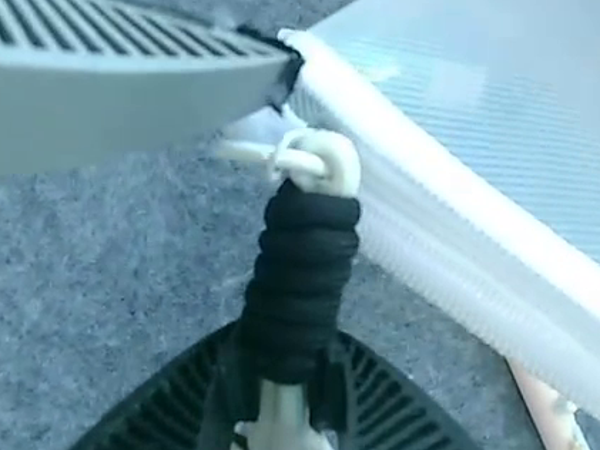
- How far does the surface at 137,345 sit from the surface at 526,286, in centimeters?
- Around 12.9 centimeters, point to point.
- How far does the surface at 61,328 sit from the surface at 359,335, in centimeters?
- Around 9.8 centimeters, point to point.
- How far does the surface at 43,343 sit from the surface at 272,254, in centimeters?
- Around 12.7 centimeters, point to point.
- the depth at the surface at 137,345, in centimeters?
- I'd estimate 21.1 centimeters.
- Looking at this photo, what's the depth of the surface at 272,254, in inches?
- About 4.6 inches.
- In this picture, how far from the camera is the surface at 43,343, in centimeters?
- It's 21.2 centimeters away.
